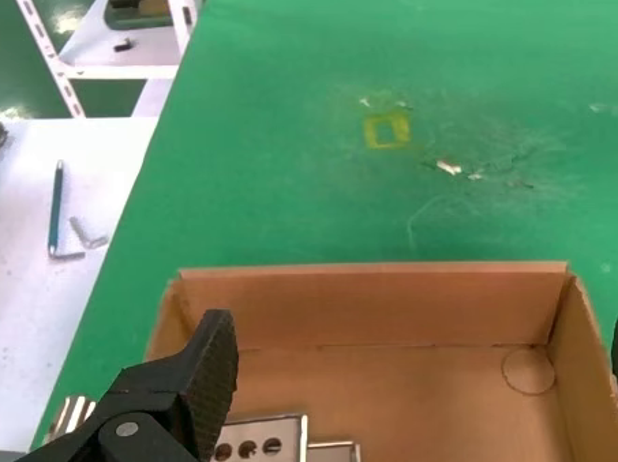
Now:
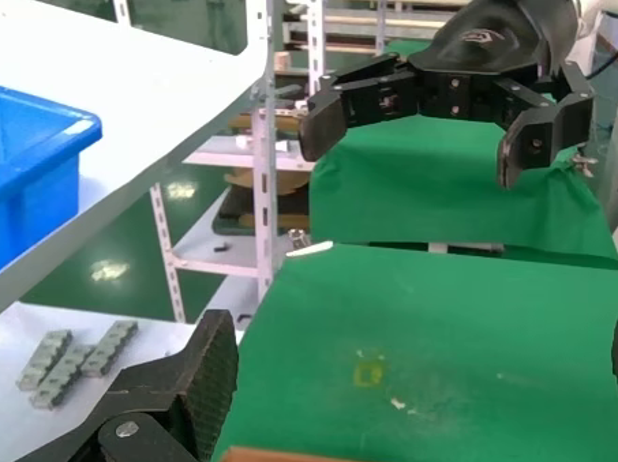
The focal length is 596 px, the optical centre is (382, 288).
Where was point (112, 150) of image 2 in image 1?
out of view
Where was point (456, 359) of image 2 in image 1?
[519, 91]
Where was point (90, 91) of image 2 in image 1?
out of view
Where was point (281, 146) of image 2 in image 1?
out of view
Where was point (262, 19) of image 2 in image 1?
out of view
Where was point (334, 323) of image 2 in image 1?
[312, 64]
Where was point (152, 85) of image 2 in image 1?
out of view
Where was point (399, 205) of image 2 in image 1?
out of view
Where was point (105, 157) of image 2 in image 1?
out of view
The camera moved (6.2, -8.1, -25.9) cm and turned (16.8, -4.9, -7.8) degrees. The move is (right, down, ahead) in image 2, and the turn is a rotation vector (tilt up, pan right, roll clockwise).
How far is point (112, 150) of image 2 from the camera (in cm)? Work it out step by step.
Match in image 1: out of view, so can't triangulate
Depth ~ 49.6 cm
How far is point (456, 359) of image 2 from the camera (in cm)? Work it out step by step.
Match in image 1: (519, 91)
Lens distortion: small
Corrected for the turn = (519, 91) rotated by (-16.8, 4.9, 7.8) degrees = (580, 293)
Disparity in x = 580 - 456 = 124 px
Pixels from centre = 580 - 382 = 198 px
Depth = (focal length * move right - pixels from centre * move ahead) / disparity = (596 * 6.2 - 198 * (-25.9)) / 124 = (3695.2 - (-5128.2)) / 124 = 8823.4 / 124 = 71.2 cm
